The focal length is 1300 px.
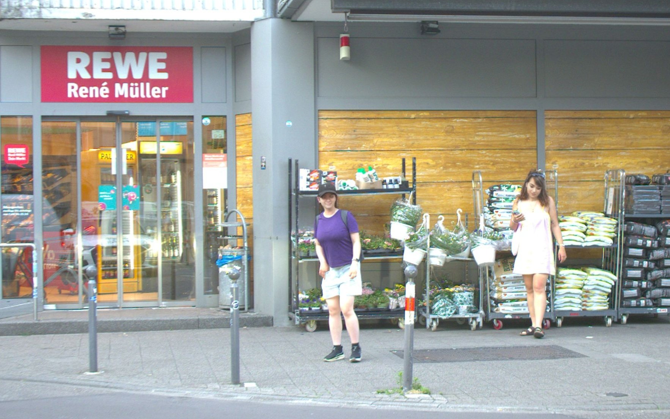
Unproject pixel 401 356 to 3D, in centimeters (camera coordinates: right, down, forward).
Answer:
(62, 135, 1209)

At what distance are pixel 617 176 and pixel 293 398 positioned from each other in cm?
653

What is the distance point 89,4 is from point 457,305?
531cm

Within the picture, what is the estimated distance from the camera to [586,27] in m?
15.3

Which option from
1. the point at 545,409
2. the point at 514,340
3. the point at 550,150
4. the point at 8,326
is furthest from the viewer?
the point at 550,150

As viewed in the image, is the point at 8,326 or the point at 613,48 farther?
the point at 613,48

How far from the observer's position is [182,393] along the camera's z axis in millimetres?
10468

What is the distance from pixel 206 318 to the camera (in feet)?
47.7

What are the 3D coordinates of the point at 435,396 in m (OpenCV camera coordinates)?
(0.76, 1.41, 9.89)

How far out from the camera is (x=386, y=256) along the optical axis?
14426 mm

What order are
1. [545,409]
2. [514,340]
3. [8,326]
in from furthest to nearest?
[8,326]
[514,340]
[545,409]

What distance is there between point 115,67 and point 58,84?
0.70 metres

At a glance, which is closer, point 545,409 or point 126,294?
point 545,409

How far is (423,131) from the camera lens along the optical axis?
49.1ft

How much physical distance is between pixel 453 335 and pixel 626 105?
12.1 feet

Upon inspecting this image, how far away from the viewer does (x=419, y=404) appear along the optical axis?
957cm

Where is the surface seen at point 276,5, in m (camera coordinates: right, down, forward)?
(-0.68, -2.33, 14.97)

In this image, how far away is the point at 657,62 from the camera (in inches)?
607

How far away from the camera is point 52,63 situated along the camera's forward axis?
50.4ft

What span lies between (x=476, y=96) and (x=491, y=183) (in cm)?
113

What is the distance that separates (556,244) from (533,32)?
9.67 feet

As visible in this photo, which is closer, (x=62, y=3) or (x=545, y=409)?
(x=545, y=409)

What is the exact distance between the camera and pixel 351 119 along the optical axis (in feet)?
48.8
